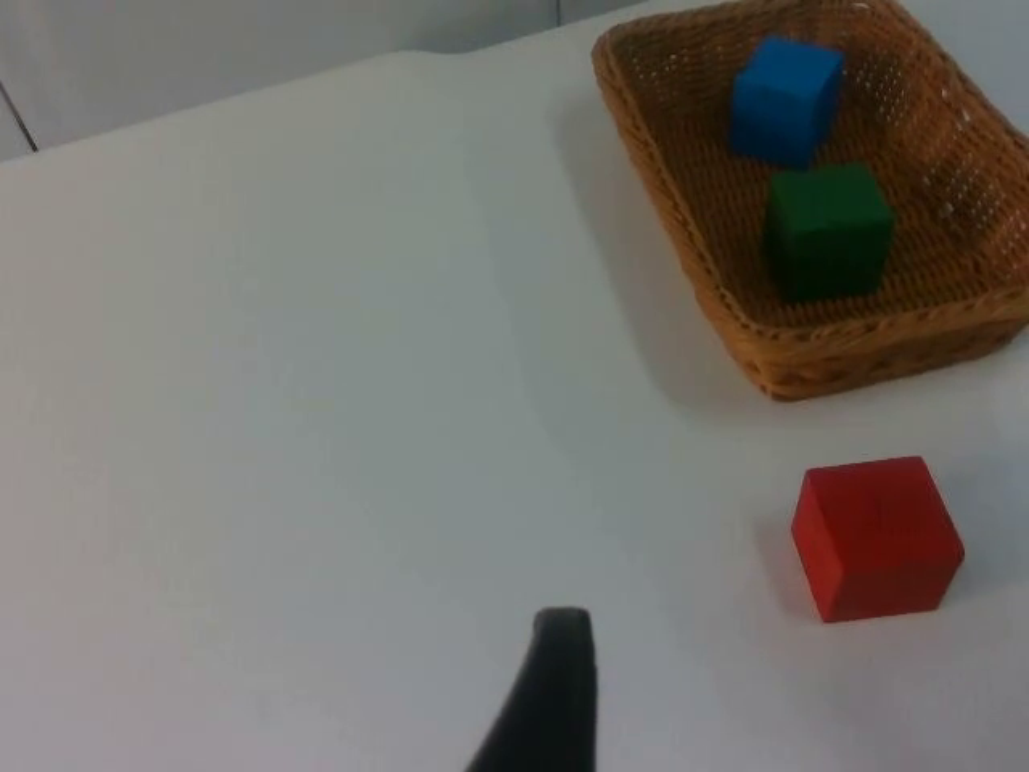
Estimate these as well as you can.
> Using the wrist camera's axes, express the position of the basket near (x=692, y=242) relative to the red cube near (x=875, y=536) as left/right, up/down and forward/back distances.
57 mm to the left, then 133 mm up, then 94 mm forward.
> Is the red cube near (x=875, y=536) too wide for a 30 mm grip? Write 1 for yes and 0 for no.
1
